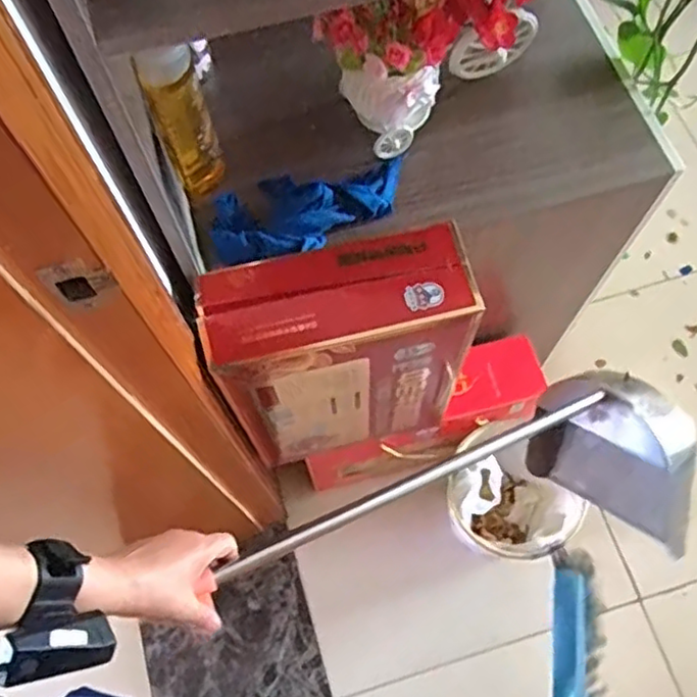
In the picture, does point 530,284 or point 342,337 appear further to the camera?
point 530,284

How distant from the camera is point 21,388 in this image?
0.660 meters

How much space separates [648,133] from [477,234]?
0.857 ft

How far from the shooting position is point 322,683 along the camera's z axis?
1.231m

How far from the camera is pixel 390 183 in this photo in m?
0.816

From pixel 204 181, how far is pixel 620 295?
1030 mm

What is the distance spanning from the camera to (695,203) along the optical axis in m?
1.600

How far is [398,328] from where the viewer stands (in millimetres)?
697

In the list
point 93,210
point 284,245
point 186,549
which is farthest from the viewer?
point 284,245

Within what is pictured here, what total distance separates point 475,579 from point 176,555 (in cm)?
84.2

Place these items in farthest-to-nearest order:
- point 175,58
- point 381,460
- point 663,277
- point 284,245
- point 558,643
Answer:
point 663,277
point 381,460
point 558,643
point 284,245
point 175,58

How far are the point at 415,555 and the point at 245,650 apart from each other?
1.175 ft

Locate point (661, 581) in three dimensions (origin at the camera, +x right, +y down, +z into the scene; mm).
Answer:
(594, 441, 1287)

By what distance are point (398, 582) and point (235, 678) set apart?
342 millimetres

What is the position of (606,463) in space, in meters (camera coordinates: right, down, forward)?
(0.363, 0.162, 0.957)

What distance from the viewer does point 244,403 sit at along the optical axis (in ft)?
2.515

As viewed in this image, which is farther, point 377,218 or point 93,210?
point 377,218

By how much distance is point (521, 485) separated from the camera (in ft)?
4.249

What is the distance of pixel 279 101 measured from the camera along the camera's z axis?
82.5 cm

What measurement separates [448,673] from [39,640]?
3.255ft

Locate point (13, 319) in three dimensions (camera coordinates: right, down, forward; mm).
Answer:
(-288, -25, 587)

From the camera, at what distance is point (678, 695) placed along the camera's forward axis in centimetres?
122.0
